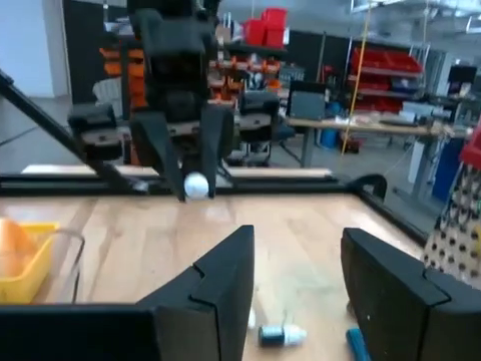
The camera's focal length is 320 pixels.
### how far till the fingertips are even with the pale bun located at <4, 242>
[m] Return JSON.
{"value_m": 0.182}

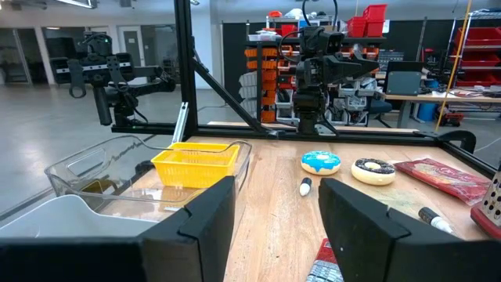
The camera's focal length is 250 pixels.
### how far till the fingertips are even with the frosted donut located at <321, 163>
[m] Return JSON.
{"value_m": 0.389}

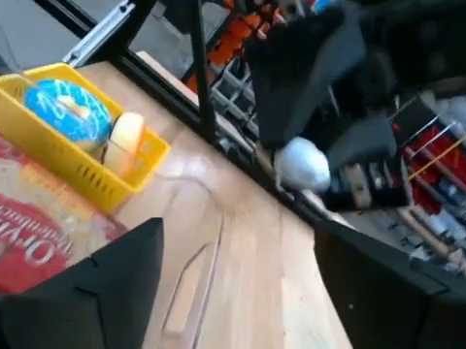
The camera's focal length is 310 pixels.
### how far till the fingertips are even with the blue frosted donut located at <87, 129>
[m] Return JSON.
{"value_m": 0.181}

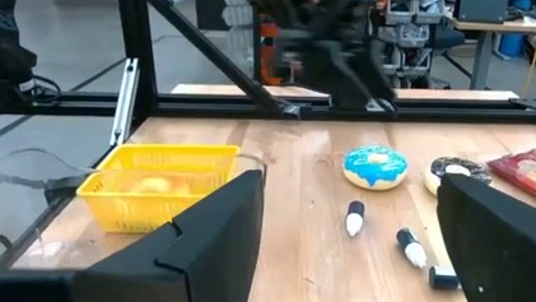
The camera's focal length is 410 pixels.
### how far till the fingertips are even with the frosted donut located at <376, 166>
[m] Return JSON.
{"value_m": 0.377}

